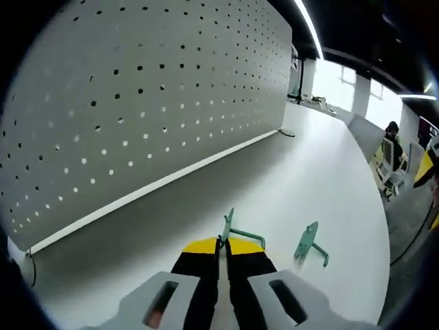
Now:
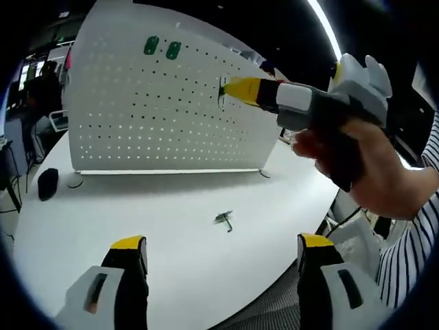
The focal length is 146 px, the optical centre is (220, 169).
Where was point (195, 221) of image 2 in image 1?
hidden
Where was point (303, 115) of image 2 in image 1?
moved
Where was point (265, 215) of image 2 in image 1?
[338, 196]
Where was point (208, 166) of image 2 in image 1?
[216, 146]
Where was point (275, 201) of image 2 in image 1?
[327, 166]
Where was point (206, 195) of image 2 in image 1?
[246, 208]
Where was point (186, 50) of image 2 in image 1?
out of view
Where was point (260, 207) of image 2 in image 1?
[325, 185]
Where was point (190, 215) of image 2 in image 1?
hidden
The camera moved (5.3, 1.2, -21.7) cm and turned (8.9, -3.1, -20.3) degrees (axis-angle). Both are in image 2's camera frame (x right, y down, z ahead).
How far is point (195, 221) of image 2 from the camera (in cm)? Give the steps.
Same point in image 1: hidden, so can't triangulate
Depth by eye ≈ 28.8 cm
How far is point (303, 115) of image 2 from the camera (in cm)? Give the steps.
Same point in image 1: it moved, so can't triangulate
Depth by eye ≈ 10.4 cm
